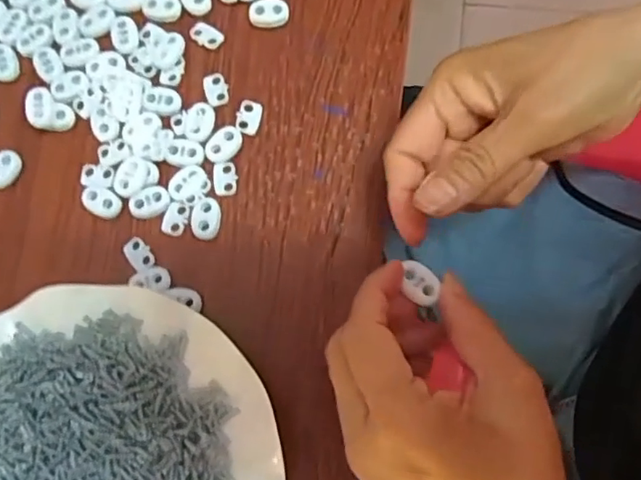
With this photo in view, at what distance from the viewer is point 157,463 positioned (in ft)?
0.854

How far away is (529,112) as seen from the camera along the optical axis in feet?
0.780

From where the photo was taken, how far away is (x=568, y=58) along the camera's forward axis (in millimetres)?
245

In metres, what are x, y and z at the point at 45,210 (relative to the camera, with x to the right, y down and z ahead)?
(-0.154, -0.014, 0.320)

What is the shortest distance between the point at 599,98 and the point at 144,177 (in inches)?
8.79

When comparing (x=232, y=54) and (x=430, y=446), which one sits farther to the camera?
(x=232, y=54)

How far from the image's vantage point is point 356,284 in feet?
0.977

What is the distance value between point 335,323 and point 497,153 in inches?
4.46

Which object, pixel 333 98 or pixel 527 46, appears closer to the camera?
pixel 527 46

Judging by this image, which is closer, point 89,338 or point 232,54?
point 89,338

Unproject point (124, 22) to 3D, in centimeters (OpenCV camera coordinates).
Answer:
(-11.3, -12.3, 34.6)

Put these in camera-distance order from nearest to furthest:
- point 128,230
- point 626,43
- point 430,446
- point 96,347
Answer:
1. point 430,446
2. point 626,43
3. point 96,347
4. point 128,230

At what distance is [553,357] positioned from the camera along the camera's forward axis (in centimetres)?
41.3

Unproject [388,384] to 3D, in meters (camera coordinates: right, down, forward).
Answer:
(0.024, 0.053, 0.196)

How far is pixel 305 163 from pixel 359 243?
5.5cm

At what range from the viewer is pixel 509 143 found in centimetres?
24.0

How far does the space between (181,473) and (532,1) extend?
3.087 feet

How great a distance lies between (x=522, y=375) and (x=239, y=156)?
191 mm

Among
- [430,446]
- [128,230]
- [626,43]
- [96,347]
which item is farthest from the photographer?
[128,230]

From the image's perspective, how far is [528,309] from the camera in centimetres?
41.7

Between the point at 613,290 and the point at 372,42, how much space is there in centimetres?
24.3

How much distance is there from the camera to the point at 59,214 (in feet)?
1.049

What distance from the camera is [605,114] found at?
248 millimetres
